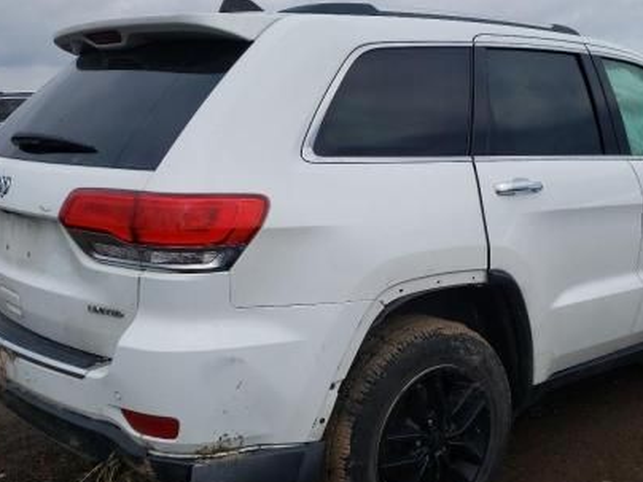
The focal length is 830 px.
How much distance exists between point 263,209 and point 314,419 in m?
0.63

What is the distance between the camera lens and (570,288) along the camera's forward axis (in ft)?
10.4

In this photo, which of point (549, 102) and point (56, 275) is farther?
point (549, 102)

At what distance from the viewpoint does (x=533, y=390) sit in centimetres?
316

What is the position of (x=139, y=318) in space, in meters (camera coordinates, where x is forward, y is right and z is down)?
(2.32, -0.50, 0.21)

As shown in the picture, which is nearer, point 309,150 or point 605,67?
point 309,150

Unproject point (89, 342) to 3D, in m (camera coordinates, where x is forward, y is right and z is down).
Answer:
(2.50, -0.68, 0.30)

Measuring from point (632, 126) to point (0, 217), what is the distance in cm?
259

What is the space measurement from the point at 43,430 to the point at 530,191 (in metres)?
1.83

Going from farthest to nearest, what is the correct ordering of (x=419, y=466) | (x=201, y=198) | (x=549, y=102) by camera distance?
(x=549, y=102) > (x=419, y=466) > (x=201, y=198)

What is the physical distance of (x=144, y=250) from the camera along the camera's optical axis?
2.31 meters

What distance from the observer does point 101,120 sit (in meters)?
2.74

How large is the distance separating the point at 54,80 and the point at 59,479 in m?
1.65

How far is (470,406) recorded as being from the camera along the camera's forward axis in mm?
2888

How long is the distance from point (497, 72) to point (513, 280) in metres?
0.81

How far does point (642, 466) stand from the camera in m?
3.42

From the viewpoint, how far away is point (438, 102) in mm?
2918

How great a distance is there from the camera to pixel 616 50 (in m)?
3.71

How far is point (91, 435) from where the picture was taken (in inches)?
97.5

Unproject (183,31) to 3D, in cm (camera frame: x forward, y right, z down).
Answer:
(266, -42, -65)

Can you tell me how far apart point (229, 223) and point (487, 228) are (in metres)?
0.96

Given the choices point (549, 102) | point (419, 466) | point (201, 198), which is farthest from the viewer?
point (549, 102)
